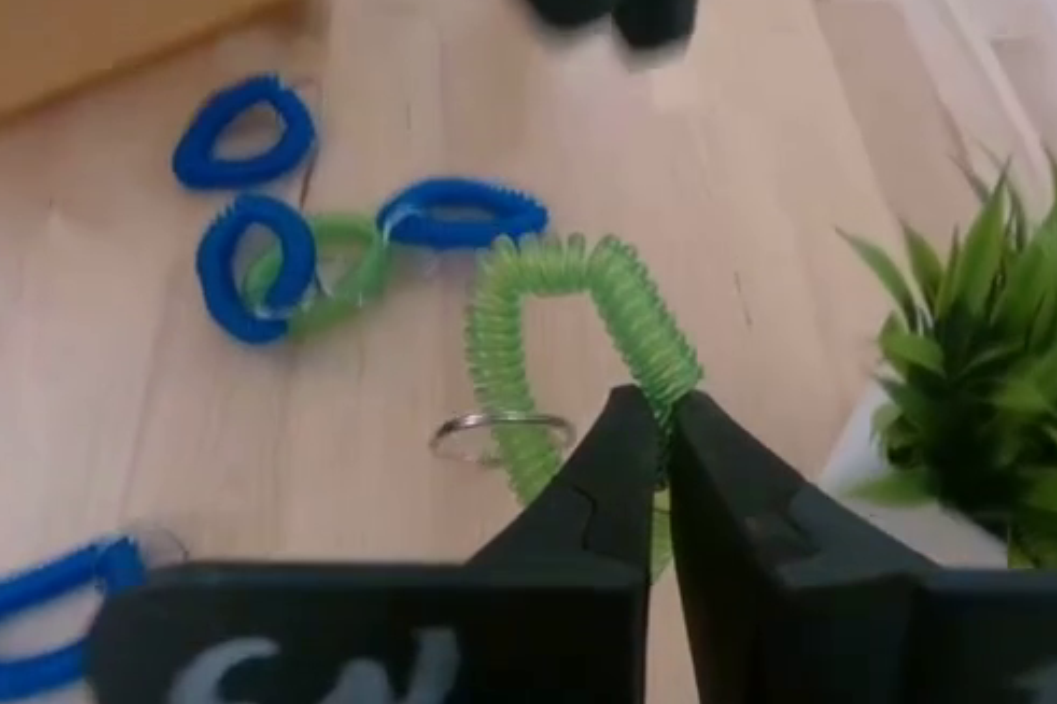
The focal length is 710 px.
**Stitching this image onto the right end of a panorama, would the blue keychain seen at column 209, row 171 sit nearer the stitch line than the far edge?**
yes

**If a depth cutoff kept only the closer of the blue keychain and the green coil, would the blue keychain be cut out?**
yes

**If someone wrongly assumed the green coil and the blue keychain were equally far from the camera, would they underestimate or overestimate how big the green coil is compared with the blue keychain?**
overestimate

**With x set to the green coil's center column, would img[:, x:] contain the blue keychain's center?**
no

